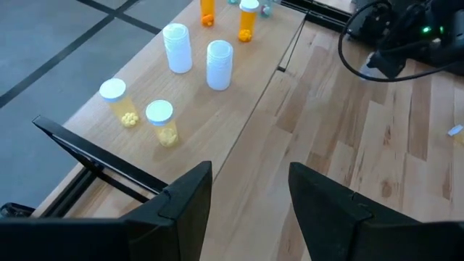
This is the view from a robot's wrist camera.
the white cap at [160, 109] is the destination; in depth from the camera, the orange-yellow bottle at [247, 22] goes closer
Taking the orange-yellow bottle as reference, the white cap at [160, 109] appears on the left side in the photo.
Looking at the image, the orange-yellow bottle is positioned relative to the white cap at [160, 109] in this vertical direction: up.
